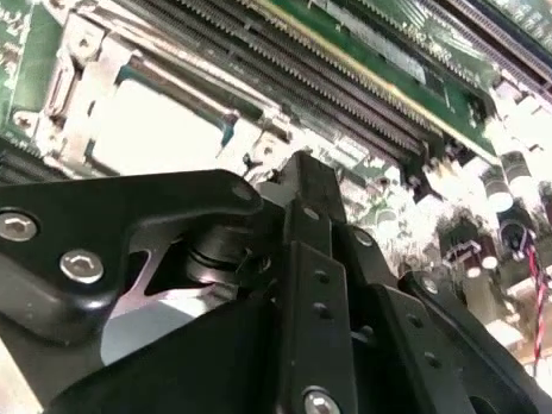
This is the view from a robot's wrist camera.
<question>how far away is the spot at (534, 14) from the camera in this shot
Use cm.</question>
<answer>13.0 cm</answer>
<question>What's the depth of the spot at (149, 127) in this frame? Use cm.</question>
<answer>16.6 cm</answer>
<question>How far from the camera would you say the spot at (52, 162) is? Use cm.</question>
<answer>19.0 cm</answer>
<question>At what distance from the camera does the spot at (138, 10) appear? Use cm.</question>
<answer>14.3 cm</answer>
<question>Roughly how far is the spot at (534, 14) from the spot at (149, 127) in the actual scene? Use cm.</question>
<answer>12.4 cm</answer>
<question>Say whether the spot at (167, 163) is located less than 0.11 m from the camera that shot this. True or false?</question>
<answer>false</answer>
